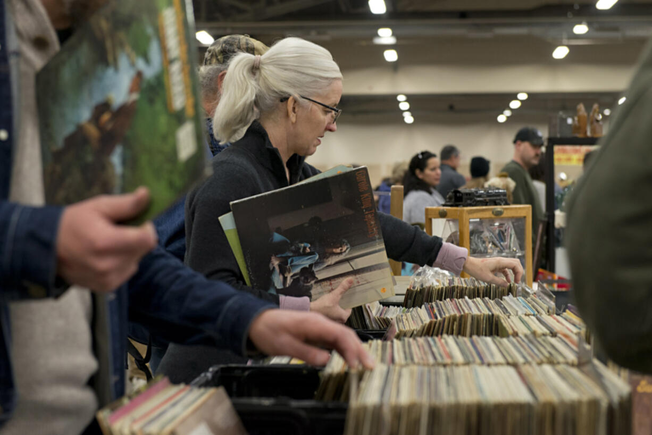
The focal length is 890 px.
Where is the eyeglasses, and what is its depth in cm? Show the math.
Location: (328, 107)
Edges: (282, 98), (341, 114)
Size in pixels = sqrt((341 - 282)^2 + (114 - 98)^2) = 61 px
Real size ≈ 14.0 cm
Depth = focal length * real size / size in pixels = 890 * 14.0 / 61 = 204.3 cm
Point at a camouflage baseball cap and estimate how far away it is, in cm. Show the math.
Location: (232, 48)
Edges: (204, 55), (267, 45)
Size in pixels = sqrt((267 - 204)^2 + (55 - 45)^2) = 64 px
Real size ≈ 16.7 cm
Depth = focal length * real size / size in pixels = 890 * 16.7 / 64 = 232.2 cm
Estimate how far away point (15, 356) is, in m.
1.27
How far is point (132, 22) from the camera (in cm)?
122.9
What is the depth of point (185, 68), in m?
1.17
